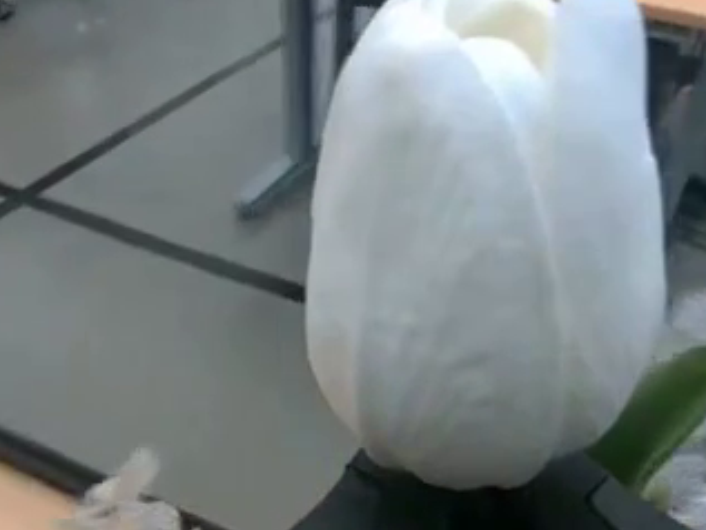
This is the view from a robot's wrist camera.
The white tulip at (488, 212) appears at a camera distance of 7 cm.
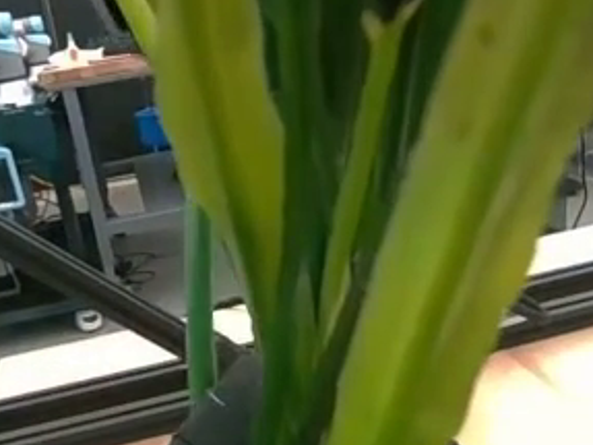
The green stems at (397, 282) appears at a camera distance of 6 cm.
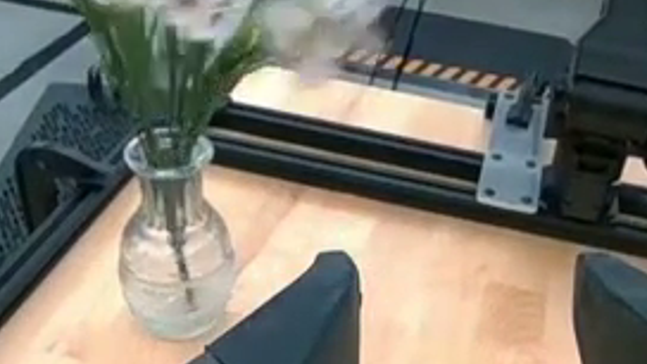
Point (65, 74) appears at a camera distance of 272 cm.
